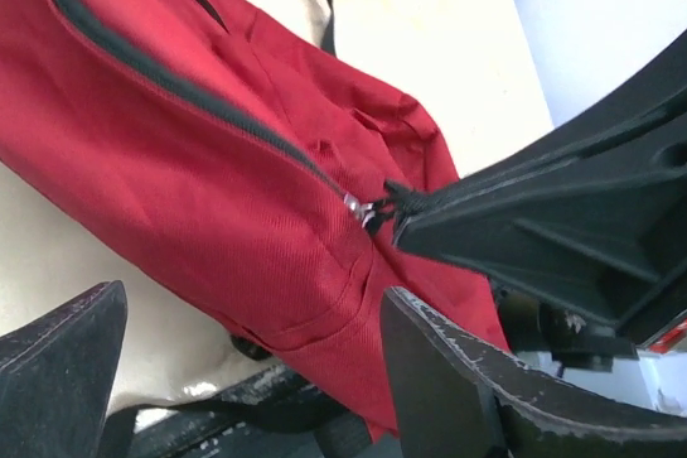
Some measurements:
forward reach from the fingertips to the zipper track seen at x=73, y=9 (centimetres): 8.4
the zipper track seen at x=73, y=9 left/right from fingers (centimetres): left: 6.0
